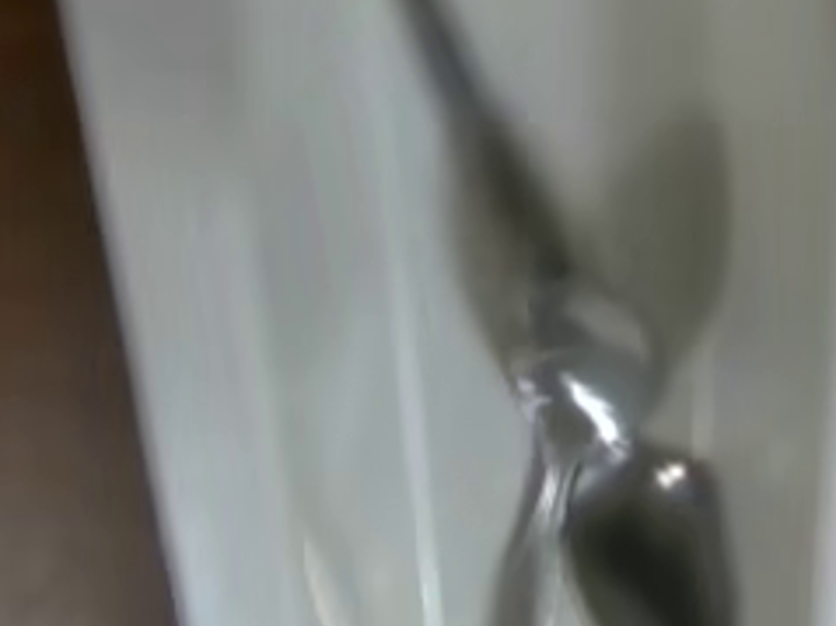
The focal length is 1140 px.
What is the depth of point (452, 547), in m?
0.218
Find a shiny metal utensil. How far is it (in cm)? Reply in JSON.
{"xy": [648, 547], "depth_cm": 20.9}
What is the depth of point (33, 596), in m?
0.226
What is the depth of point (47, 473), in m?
0.214
